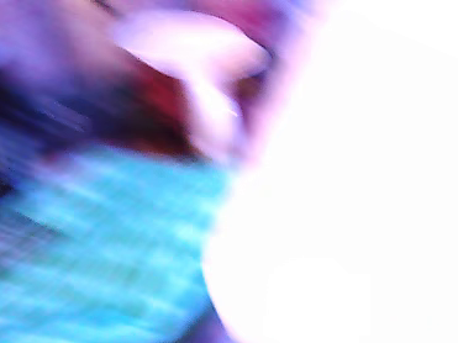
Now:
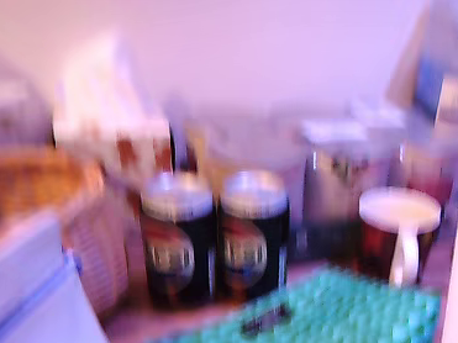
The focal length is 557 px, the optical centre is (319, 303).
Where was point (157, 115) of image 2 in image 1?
out of view
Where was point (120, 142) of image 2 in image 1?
out of view
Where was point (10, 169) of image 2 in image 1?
out of view
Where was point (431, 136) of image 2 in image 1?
out of view
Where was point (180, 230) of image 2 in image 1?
out of view
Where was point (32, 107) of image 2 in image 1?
out of view
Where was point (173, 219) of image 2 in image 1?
out of view
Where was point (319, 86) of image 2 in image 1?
out of view
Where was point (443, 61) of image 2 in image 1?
out of view
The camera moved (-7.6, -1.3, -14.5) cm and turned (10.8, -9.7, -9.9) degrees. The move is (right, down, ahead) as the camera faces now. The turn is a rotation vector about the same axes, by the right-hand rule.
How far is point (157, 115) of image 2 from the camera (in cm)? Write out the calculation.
Match in image 1: out of view, so can't triangulate
Estimated depth ≈ 60.7 cm
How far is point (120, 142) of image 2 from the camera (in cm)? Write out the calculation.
Match in image 1: out of view, so can't triangulate
Estimated depth ≈ 56.6 cm
